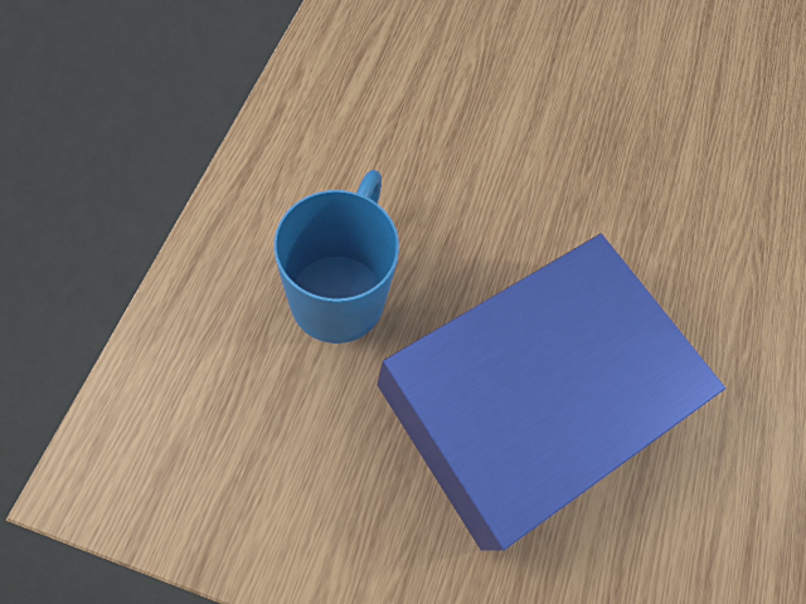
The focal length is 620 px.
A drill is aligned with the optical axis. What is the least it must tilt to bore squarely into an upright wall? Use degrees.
68°

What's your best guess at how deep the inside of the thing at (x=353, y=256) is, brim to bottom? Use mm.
87 mm

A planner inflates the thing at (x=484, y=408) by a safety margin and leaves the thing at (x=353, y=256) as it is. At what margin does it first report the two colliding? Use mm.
34 mm

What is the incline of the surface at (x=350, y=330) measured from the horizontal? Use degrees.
88°

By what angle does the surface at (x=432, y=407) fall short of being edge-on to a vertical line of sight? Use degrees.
90°

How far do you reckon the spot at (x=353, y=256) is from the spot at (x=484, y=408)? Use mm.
160 mm

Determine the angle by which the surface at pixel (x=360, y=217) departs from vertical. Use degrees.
1°

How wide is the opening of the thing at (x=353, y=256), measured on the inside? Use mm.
73 mm

